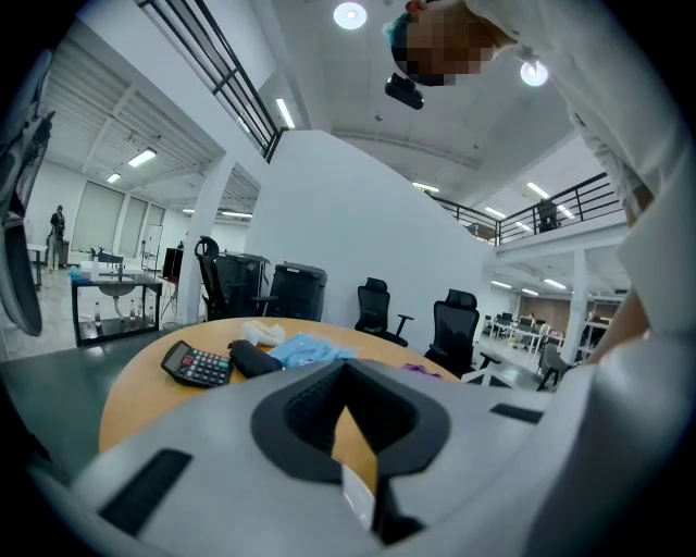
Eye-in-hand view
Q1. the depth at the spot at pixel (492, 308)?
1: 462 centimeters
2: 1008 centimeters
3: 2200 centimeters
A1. 1: 462 centimeters

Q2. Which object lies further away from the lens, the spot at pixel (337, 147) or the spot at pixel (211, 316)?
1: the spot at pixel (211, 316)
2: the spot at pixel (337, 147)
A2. 2: the spot at pixel (337, 147)

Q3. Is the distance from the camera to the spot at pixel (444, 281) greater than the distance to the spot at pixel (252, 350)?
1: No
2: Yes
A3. 2: Yes

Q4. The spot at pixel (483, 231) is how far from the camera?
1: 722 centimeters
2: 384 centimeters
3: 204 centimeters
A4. 2: 384 centimeters

